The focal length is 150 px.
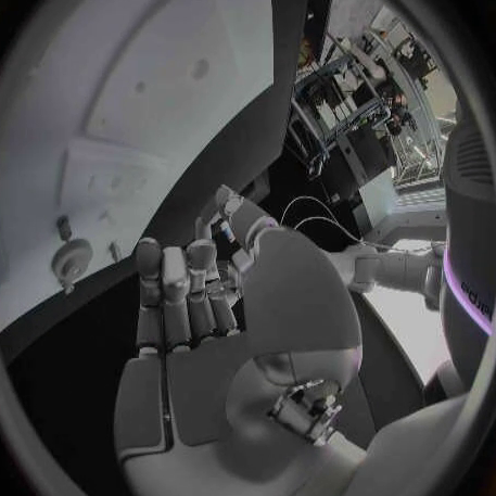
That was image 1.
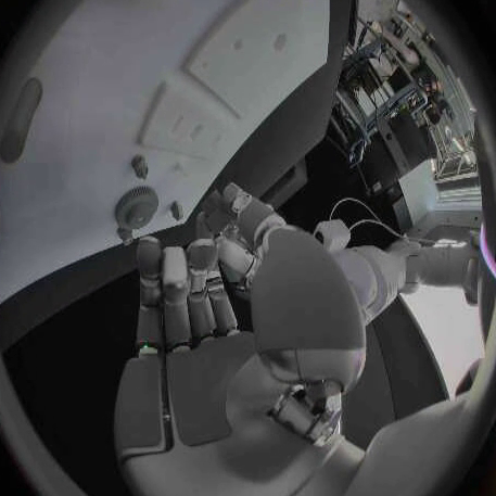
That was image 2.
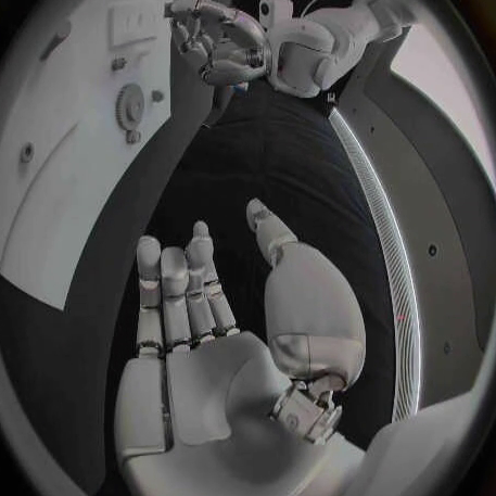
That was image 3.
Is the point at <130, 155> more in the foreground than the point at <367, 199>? Yes.
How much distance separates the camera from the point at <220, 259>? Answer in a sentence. The point at <220, 259> lies at roughly 662 millimeters from the camera.
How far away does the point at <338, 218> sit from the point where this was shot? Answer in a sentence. The distance between the lens and the point at <338, 218> is 1020 millimeters.
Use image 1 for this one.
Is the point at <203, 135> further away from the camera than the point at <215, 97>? Yes.
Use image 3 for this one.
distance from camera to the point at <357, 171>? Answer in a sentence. Looking through the camera, the point at <357, 171> is about 1543 millimeters away.
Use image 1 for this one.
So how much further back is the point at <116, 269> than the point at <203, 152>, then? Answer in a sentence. Along the optical axis, the point at <116, 269> is offset behind the point at <203, 152> by 57 millimeters.
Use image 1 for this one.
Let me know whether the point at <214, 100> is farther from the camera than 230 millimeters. No.
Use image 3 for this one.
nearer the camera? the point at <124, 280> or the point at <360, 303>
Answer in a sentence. Between the point at <124, 280> and the point at <360, 303>, the one more in the foreground is the point at <124, 280>.
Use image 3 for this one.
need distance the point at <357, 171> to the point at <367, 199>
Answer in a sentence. The vector from the point at <357, 171> to the point at <367, 199> has a length of 376 millimeters.
